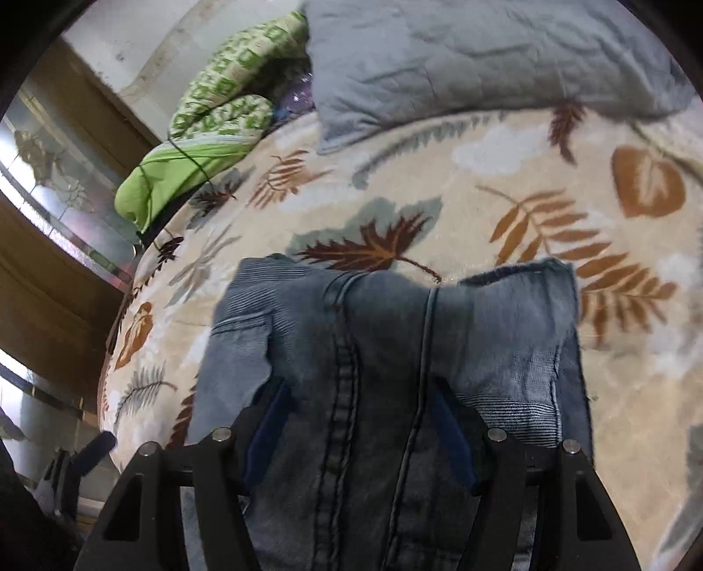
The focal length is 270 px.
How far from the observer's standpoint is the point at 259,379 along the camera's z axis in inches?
5.14

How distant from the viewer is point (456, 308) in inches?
4.22

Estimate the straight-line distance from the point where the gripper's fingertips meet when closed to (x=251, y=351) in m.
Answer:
0.061

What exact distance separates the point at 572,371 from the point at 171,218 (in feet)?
2.053

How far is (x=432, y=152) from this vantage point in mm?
253

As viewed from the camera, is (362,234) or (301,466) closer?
(301,466)

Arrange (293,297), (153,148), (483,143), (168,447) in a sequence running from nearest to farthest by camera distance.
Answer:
1. (293,297)
2. (168,447)
3. (483,143)
4. (153,148)

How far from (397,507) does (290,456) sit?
0.173 feet

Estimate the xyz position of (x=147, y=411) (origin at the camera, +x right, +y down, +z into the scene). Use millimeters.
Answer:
(-259, 126, 244)

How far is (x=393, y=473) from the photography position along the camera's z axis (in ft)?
0.315

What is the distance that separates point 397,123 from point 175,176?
433 millimetres

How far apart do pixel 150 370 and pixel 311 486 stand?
0.310 m

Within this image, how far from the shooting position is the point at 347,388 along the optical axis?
0.377ft

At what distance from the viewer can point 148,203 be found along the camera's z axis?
0.443 metres

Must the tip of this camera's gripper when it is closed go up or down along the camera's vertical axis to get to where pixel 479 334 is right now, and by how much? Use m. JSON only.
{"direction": "up", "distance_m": 0.027}

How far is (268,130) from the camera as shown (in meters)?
0.449

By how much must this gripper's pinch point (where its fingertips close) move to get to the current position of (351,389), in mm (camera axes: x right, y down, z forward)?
(-3, -2, -15)

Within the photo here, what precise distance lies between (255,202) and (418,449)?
37.6 cm

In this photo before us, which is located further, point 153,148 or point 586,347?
point 153,148

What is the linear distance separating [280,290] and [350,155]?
10.41 inches

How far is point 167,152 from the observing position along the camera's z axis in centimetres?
37.4

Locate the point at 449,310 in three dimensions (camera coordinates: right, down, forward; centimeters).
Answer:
(3.9, 0.0, 10.8)

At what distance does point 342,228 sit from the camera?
248 millimetres

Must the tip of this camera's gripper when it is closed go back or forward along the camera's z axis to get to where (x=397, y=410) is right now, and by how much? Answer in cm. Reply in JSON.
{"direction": "back", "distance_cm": 2.2}

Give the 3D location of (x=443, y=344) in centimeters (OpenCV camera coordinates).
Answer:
(3.6, 1.4, 10.6)

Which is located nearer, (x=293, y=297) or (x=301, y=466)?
(x=301, y=466)

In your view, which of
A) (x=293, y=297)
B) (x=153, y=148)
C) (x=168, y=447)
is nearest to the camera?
(x=293, y=297)
